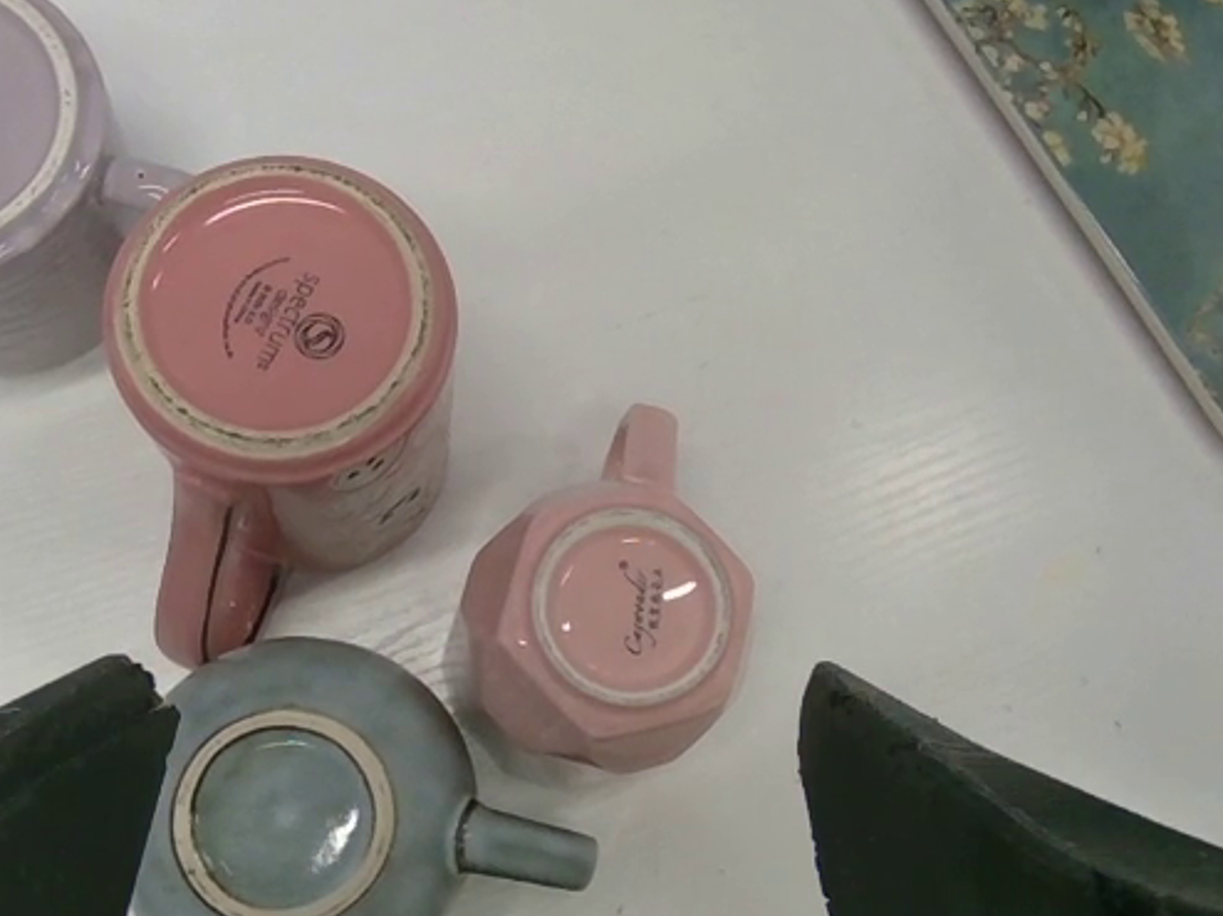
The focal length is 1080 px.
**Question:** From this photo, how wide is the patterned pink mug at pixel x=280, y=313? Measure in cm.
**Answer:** 7.3 cm

